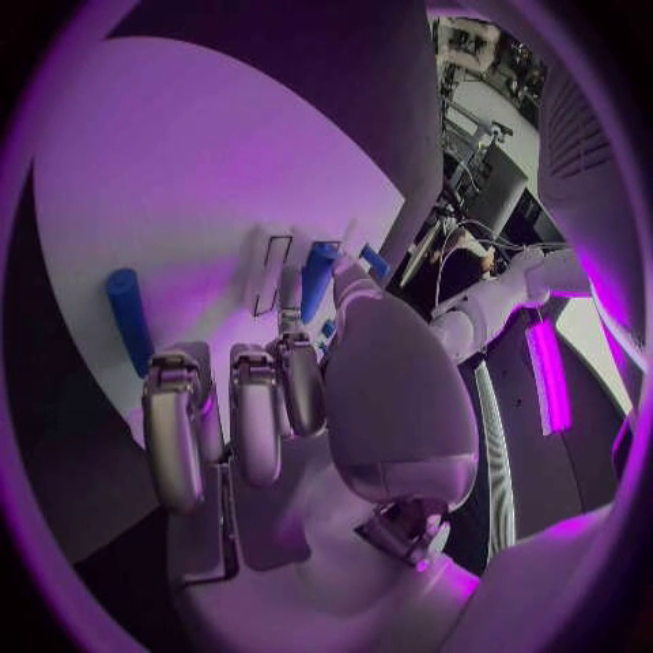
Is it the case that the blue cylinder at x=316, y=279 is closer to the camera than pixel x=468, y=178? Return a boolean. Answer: True
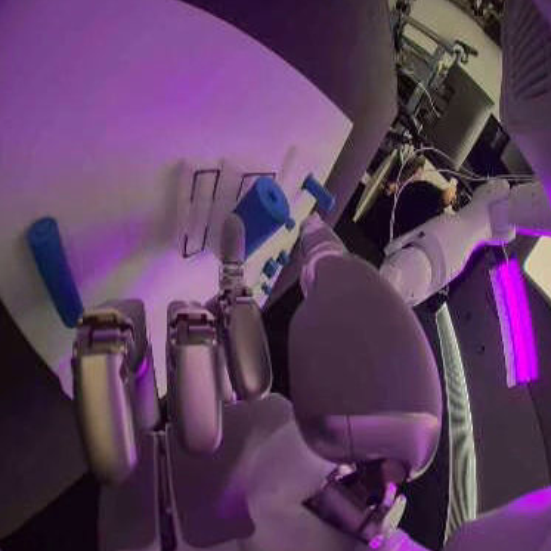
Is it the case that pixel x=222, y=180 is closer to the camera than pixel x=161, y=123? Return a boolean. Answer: False
